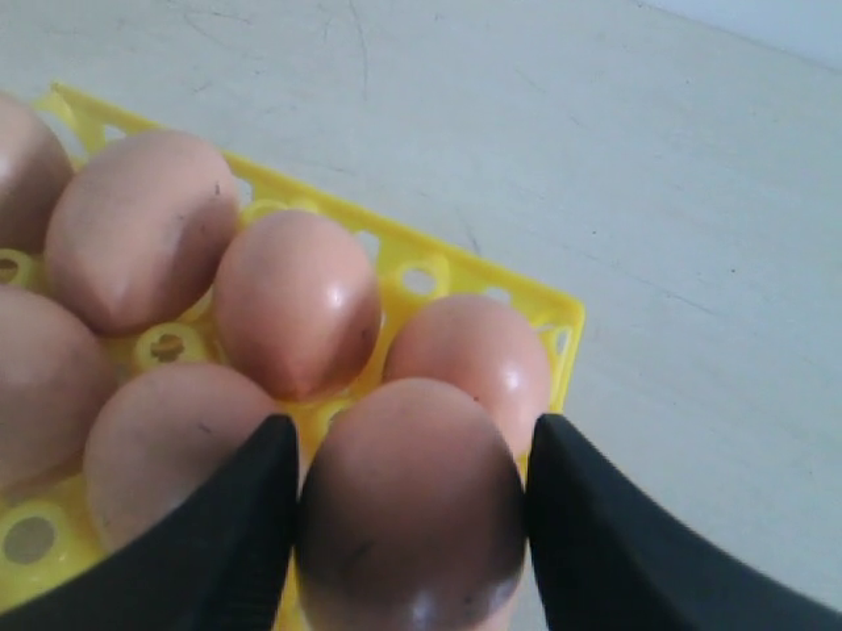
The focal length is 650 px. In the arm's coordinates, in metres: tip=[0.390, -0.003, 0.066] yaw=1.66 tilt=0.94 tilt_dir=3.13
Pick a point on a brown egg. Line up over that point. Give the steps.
Brown egg: pixel (412, 514)
Spot straight below the gripper: (415, 459)
Gap right in the image ~ -0.002 m
Gap up in the image ~ -0.014 m
Image right, in the arm's axes = (cos(yaw), sin(yaw)) = (cos(1.66), sin(1.66)) = (-0.089, 0.996)
Image up, in the arm's axes = (-sin(yaw), cos(yaw)) = (-0.996, -0.089)
Move = gap right * image right + gap up * image up = -0.002 * (-0.089, 0.996) + (-0.014) * (-0.996, -0.089) = (0.014, -0.001) m
New position = tip + move = (0.390, -0.003) + (0.014, -0.001) = (0.404, -0.004) m
Distance to move = sqrt(0.014**2 + (-0.001)**2) = 0.014 m
Lined up before the move (within 0.02 m)? 0.014 < 0.02, so yes
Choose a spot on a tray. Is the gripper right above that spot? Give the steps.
Tray: pixel (559, 316)
Spot straight below the gripper: (415, 459)
Gap right in the image ~ 0.058 m
Gap up in the image ~ 0.071 m
Image right, in the arm's axes = (cos(yaw), sin(yaw)) = (cos(1.66), sin(1.66)) = (-0.089, 0.996)
Image up, in the arm's axes = (-sin(yaw), cos(yaw)) = (-0.996, -0.089)
Move = gap right * image right + gap up * image up = 0.058 * (-0.089, 0.996) + 0.071 * (-0.996, -0.089) = (-0.076, 0.051) m
New position = tip + move = (0.390, -0.003) + (-0.076, 0.051) = (0.314, 0.048) m
Distance to move = sqrt((-0.076)**2 + 0.051**2) = 0.092 m
Lined up (within 0.02 m)? 0.092 >= 0.02, so no
